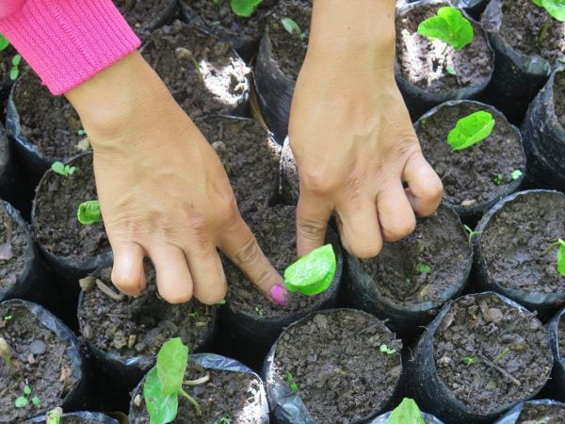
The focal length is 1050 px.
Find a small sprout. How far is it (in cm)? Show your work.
Position in the image: (448, 27)
Edge pixels: (420, 23), (472, 33)
Size in the image = sqrt((472 - 420)^2 + (33 - 23)^2) = 53 px
Physical size ≈ 3.7 cm
Distance from the camera = focal length * physical size / size in the image = 1050 * 3.7 / 53 = 73.3 cm
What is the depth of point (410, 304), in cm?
67.4
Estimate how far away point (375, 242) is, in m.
0.621
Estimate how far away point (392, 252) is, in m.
0.694
